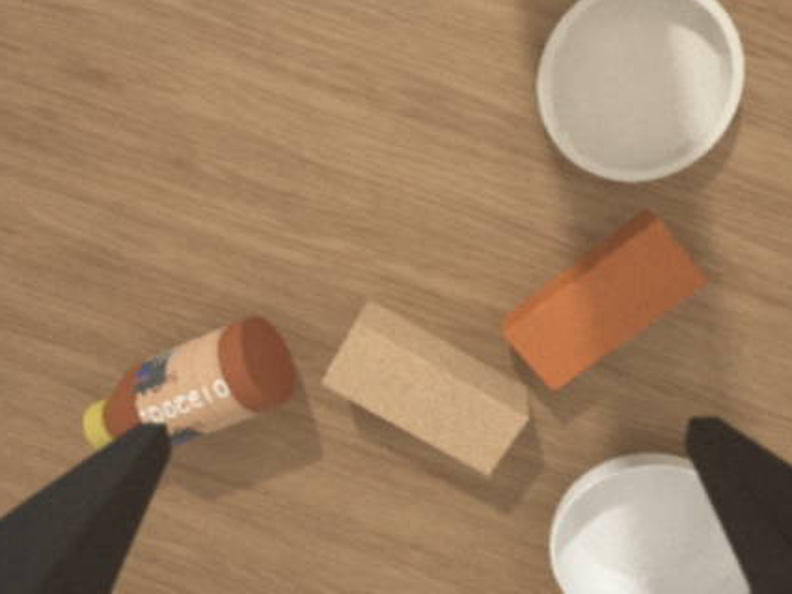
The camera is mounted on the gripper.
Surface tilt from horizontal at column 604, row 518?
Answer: 0°
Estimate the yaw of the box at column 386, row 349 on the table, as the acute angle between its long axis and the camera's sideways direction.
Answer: 28°
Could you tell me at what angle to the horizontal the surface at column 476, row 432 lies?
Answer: 0°
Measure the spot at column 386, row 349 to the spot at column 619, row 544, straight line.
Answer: 0.199 m
